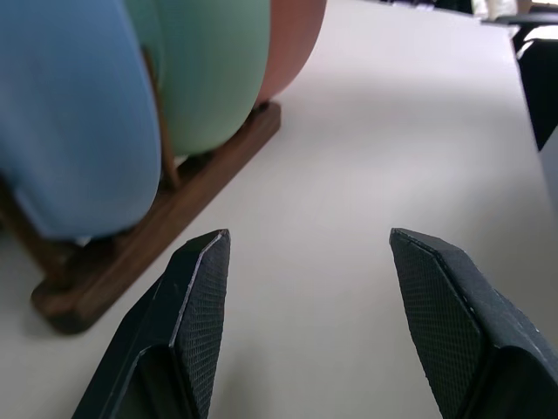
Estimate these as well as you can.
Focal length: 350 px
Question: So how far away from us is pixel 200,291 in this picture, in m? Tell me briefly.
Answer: Pixel 200,291 lies at roughly 0.072 m from the camera.

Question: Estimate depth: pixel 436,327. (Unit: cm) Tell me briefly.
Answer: The range from the camera to pixel 436,327 is 7.3 cm.

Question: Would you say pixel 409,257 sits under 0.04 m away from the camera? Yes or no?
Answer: No.

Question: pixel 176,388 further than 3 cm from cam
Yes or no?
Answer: Yes.

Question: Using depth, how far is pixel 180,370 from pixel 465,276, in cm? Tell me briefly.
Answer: Going straight from pixel 180,370 to pixel 465,276 covers 5.7 cm.

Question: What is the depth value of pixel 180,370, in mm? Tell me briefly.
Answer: The z-distance from the camera to pixel 180,370 is 61 mm.

